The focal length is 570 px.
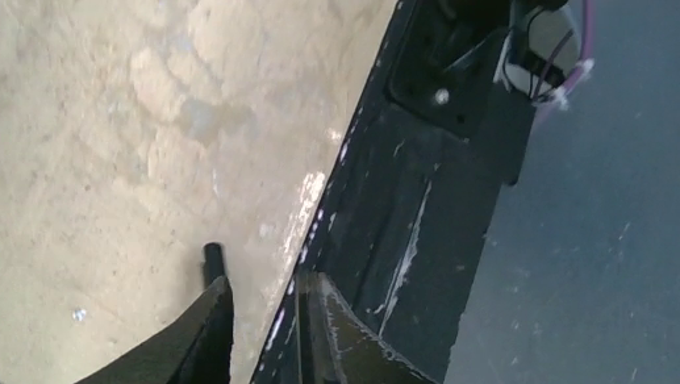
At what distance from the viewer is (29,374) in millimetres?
265

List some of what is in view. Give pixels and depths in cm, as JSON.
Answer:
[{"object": "black mounting rail", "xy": [422, 157], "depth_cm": 37.1}, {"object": "small black cap", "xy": [212, 258], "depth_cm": 30.8}]

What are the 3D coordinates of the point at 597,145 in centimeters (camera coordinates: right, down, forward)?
(19.3, -3.5, 43.5)

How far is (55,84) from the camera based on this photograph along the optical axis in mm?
292

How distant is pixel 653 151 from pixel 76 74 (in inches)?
16.59

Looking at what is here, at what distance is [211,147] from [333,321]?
230 millimetres

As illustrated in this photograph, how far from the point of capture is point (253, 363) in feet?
1.016

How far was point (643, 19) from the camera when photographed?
481 mm

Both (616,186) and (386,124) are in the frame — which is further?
(616,186)

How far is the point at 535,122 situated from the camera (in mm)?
415

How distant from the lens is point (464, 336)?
1.181ft

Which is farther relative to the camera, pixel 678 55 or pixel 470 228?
pixel 678 55

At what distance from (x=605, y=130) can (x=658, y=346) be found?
6.42 inches

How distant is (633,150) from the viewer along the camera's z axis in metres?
0.449

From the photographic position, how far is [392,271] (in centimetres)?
34.8

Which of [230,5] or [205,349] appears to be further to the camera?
[230,5]

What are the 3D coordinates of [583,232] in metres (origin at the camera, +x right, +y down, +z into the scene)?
(0.173, 0.029, 0.414)

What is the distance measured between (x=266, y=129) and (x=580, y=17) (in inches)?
10.86
